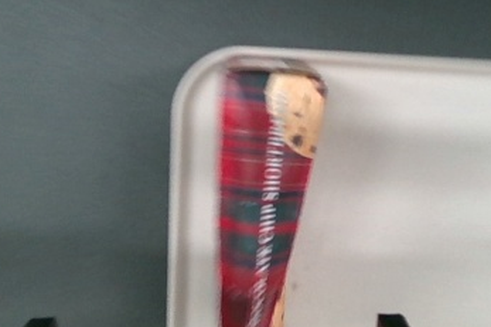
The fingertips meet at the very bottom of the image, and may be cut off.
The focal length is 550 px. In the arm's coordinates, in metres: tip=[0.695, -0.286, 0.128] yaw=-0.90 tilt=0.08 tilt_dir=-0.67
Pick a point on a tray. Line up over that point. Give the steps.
Tray: at (477, 265)
Going straight down, the gripper lands at: (210, 211)
Error right in the picture ≈ 0.145 m
Error up in the picture ≈ -0.036 m
Picture right, in the arm's axes = (cos(yaw), sin(yaw)) = (cos(-0.90), sin(-0.90)) = (0.622, -0.783)
Picture up, in the arm's axes = (-sin(yaw), cos(yaw)) = (0.783, 0.622)
Move = error right × picture right + error up × picture up = 0.145 × (0.622, -0.783) + (-0.036) × (0.783, 0.622) = (0.062, -0.136) m
Target = tip + move = (0.695, -0.286) + (0.062, -0.136) = (0.757, -0.422) m
Length of the move = √(0.062² + (-0.136)²) = 0.149 m
Already lined up (within 0.02 m)? 0.149 ≥ 0.02, so no
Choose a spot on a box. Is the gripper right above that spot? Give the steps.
Box: at (265, 222)
Going straight down, the gripper lands at: (210, 211)
Error right in the picture ≈ 0.021 m
Error up in the picture ≈ 0.014 m
Picture right, in the arm's axes = (cos(yaw), sin(yaw)) = (cos(-0.90), sin(-0.90)) = (0.622, -0.783)
Picture up, in the arm's axes = (-sin(yaw), cos(yaw)) = (0.783, 0.622)
Move = error right × picture right + error up × picture up = 0.021 × (0.622, -0.783) + 0.014 × (0.783, 0.622) = (0.024, -0.008) m
Target = tip + move = (0.695, -0.286) + (0.024, -0.008) = (0.719, -0.294) m
Length of the move = √(0.024² + (-0.008)²) = 0.025 m
Lined up (within 0.02 m)? 0.025 ≥ 0.02, so no
